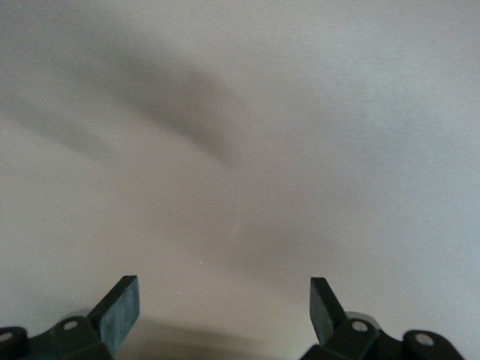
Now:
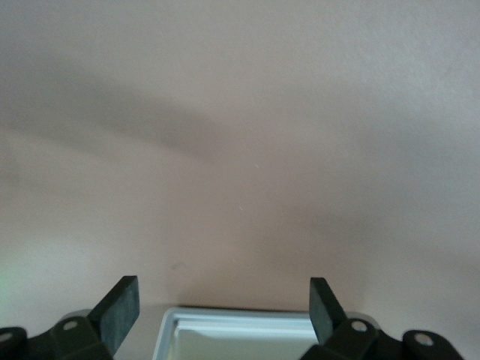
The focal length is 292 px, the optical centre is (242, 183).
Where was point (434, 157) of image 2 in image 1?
[367, 278]
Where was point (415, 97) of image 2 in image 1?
[362, 233]
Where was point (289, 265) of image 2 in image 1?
[217, 340]
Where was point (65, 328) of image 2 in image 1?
on the gripper
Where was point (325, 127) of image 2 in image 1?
[274, 243]
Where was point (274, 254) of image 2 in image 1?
[204, 331]
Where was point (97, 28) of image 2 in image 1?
[36, 115]
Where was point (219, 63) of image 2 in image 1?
[176, 174]
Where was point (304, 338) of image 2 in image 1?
out of view
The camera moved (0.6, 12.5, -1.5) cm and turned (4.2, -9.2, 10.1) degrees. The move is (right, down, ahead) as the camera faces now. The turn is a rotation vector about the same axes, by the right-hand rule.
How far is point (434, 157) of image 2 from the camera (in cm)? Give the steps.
Match in image 1: (367, 278)
Lens distortion: small
Without the rotation = (367, 278) rotated by (-4.2, 9.2, -10.1) degrees = (450, 282)
Shift in y = 282 - 157 = 125 px
Pixels from centre = 282 - 183 = 99 px
Depth = (focal length × move down - pixels from centre × move ahead) / shift = (292 × 12.5 - 99 × (-1.5)) / 125 = (3650 - (-148.5)) / 125 = 3798.5 / 125 = 30.4 cm
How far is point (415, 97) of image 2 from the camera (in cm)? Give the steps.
Match in image 1: (362, 233)
Lens distortion: small
Without the rotation = (362, 233) rotated by (-4.2, 9.2, -10.1) degrees = (433, 232)
Shift in y = 232 - 97 = 135 px
Pixels from centre = 232 - 183 = 49 px
Depth = (focal length × move down - pixels from centre × move ahead) / shift = (292 × 12.5 - 49 × (-1.5)) / 135 = (3650 - (-73.5)) / 135 = 3723.5 / 135 = 27.6 cm
